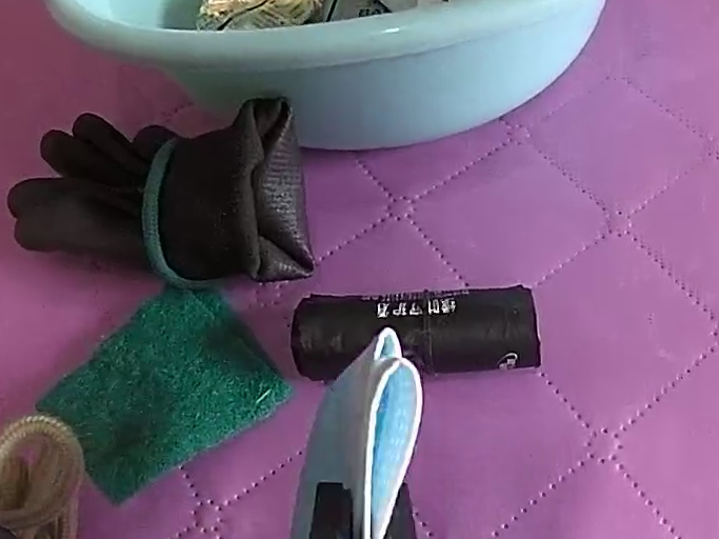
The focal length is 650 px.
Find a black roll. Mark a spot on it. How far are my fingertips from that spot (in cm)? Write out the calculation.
Where the fingertips would meet: at (366, 512), depth ≈ 12.9 cm
Black roll: at (451, 328), depth ≈ 19.7 cm
Ahead = object depth − fingertip depth = 19.7 − 12.9 = 6.8 cm
Right of the fingertips ≈ 2.7 cm
Down from the fingertips ≈ -3.8 cm
Total distance = √(ahead² + right² + down²) = √(6.8² + 2.7² + (-3.8)²) = 8.2 cm
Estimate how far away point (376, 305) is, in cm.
20.5
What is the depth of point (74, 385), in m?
0.229
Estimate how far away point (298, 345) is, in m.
0.203
